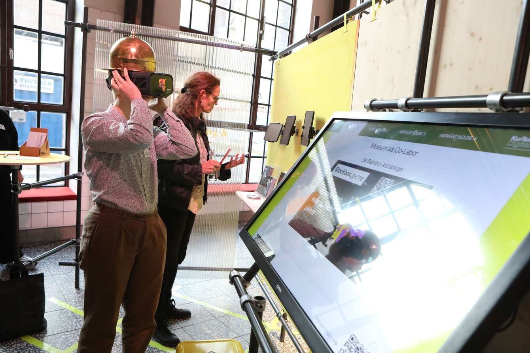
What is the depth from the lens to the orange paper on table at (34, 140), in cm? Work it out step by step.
Edge pixels: (19, 149), (49, 149)
Real span across the line of sight ≈ 22.3 cm
Apparent span = 49 - 19 = 30 px
Focal length ≈ 350 px
Depth = focal length * real span / apparent span = 350 * 22.3 / 30 = 260.2 cm
